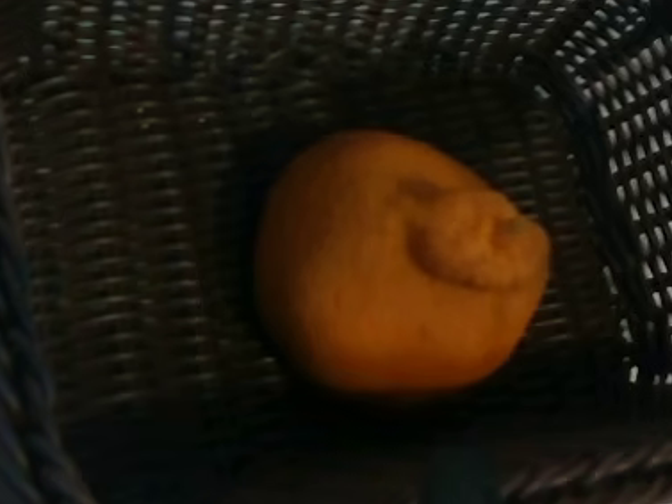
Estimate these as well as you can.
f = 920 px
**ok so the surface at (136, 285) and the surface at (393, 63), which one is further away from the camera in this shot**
The surface at (393, 63)

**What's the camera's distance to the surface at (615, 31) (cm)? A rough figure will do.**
Around 23 cm

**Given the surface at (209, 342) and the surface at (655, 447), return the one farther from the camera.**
The surface at (209, 342)

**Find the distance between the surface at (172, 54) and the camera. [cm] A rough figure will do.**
Around 21 cm

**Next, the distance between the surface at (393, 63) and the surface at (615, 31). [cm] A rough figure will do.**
Around 6 cm

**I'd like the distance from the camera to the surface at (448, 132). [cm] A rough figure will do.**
Around 23 cm

